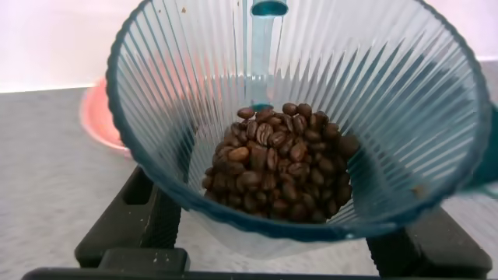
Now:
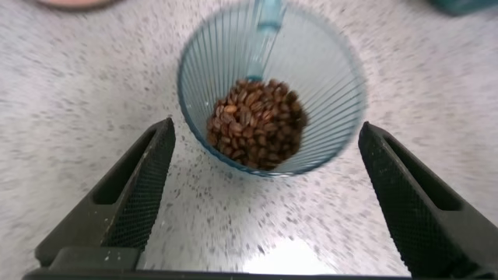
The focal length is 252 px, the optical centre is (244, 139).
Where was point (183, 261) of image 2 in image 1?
out of view
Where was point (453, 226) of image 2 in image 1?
on the gripper
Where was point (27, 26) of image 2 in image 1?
[117, 163]
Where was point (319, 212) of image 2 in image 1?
out of view
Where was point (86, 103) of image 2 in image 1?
hidden
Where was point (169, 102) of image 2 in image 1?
[190, 229]
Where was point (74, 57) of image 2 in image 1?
hidden
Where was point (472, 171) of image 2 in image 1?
out of view
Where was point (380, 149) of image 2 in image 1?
on the gripper
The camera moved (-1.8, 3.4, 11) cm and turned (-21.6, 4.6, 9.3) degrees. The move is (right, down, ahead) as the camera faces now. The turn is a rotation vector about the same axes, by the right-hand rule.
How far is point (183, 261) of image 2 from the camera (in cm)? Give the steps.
In image 1: out of view, so can't triangulate
Depth by eye: about 18.8 cm
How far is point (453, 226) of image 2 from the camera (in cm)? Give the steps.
In image 1: it moves with the camera, so can't triangulate
Depth by eye: about 6.9 cm
